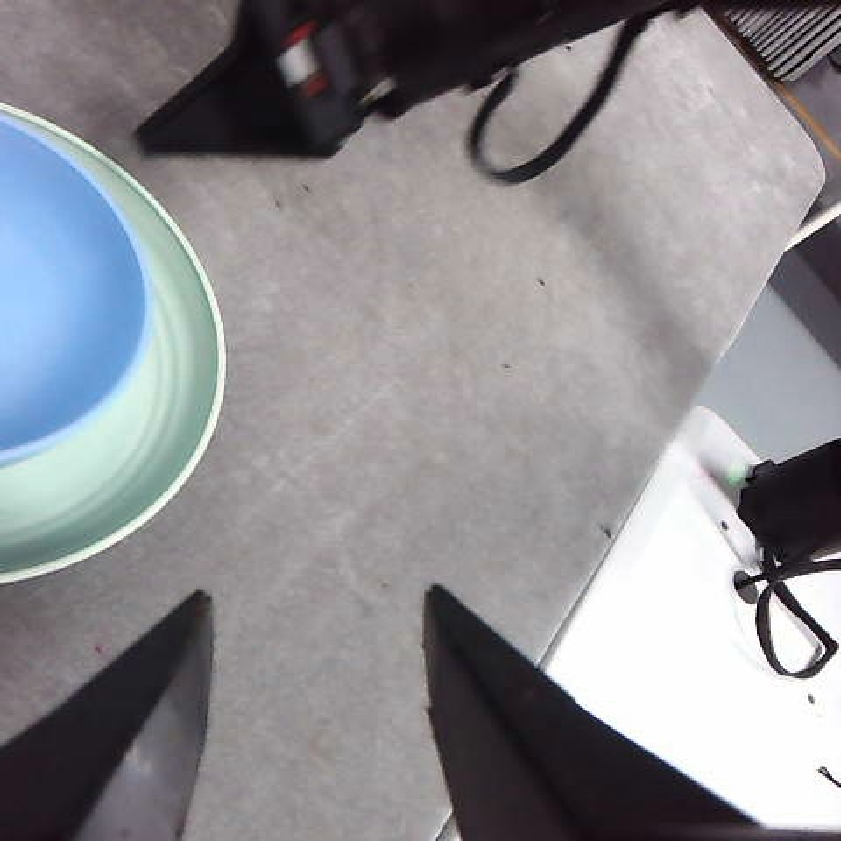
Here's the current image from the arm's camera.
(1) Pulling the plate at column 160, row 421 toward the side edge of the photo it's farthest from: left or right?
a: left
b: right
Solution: b
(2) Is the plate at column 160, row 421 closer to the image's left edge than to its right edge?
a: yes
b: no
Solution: a
